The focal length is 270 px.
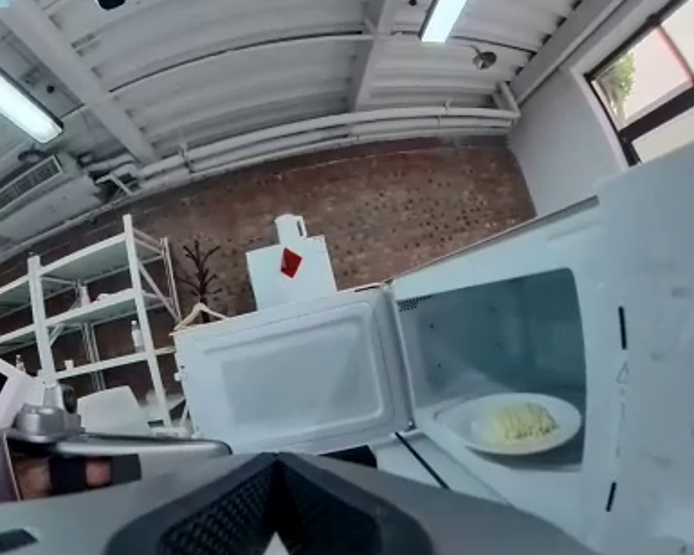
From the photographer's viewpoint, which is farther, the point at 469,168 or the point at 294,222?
the point at 469,168

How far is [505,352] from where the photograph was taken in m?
0.436

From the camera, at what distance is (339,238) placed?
238.9cm

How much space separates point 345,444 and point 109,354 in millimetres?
2432

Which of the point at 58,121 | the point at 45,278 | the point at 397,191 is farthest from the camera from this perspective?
the point at 397,191

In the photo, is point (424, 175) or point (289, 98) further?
point (424, 175)

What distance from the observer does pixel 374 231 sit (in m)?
2.461

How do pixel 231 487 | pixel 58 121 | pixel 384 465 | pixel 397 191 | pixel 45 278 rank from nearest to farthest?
pixel 231 487 < pixel 384 465 < pixel 58 121 < pixel 45 278 < pixel 397 191

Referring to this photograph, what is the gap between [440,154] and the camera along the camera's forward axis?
273.5cm

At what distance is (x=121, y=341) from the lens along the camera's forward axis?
1726 millimetres

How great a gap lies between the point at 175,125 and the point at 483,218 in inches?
115.25

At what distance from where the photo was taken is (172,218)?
6.928 feet

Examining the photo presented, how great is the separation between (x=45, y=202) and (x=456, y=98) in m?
4.065

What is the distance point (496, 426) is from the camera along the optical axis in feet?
0.888

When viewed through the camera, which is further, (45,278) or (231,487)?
(45,278)

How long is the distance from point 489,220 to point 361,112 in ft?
5.199

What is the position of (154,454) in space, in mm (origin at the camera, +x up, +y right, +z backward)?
(-93, -96, -99)

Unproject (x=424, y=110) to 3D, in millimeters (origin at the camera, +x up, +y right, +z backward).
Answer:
(1489, 748, -2346)

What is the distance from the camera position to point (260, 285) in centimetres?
162.6

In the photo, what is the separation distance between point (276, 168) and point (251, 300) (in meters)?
1.230

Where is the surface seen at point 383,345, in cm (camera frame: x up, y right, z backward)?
(-9.7, 5.4, -39.4)

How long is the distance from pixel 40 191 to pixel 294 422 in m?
2.775

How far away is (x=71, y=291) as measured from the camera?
1629 millimetres
